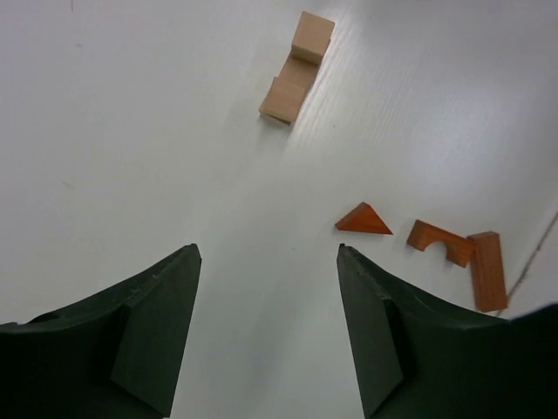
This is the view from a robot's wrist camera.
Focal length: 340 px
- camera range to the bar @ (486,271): 0.378 meters
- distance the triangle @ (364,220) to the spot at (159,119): 0.247 meters
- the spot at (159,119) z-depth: 0.373 meters
